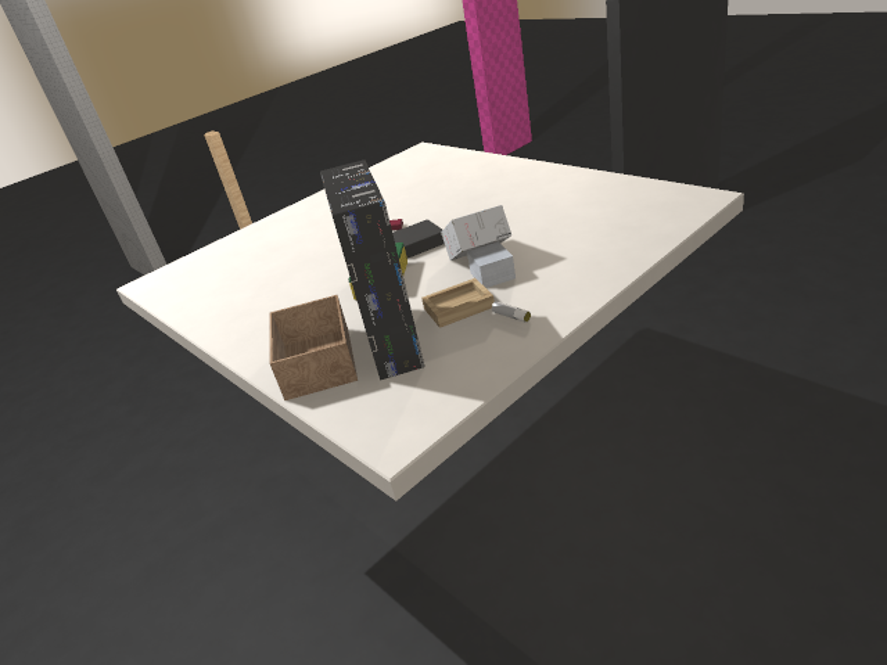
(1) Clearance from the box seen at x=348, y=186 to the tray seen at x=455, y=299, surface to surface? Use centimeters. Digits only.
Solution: 2.7
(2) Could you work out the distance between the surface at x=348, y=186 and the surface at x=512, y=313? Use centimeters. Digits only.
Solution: 24.7
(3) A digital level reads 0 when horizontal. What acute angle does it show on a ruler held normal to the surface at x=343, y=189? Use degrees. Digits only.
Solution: 90
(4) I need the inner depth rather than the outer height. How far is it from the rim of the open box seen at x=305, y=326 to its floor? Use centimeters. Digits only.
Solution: 5.1
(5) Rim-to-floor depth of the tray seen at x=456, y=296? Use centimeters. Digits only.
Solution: 1.1
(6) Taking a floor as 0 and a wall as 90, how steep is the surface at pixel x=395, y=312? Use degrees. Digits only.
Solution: 90
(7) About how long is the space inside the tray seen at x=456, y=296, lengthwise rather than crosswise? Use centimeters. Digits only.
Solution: 6.3
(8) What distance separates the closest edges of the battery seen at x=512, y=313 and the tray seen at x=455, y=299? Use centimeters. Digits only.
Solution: 0.8
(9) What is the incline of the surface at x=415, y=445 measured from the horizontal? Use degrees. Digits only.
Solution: 0
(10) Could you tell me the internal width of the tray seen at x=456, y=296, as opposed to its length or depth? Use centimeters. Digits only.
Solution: 4.2
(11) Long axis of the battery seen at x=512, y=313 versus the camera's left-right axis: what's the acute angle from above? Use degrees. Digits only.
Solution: 43
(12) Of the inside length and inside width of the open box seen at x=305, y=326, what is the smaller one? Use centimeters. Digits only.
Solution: 8.0
